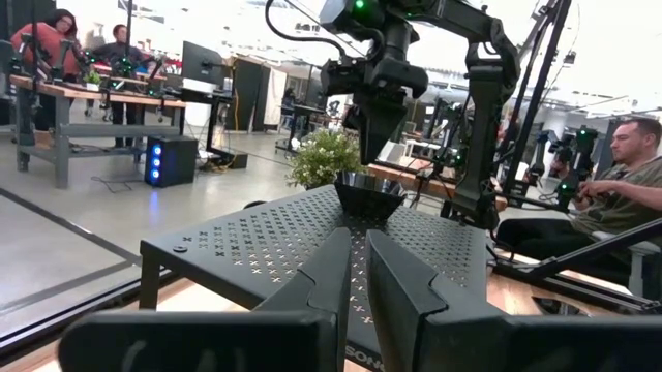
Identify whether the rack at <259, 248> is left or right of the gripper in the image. left
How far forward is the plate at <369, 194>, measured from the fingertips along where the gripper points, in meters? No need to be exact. 0.26 m
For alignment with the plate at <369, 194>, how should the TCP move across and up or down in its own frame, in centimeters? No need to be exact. 3 cm to the right, 8 cm down
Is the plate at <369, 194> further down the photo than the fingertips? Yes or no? no
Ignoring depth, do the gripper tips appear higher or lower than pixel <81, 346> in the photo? higher
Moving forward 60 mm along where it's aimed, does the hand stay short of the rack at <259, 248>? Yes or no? yes
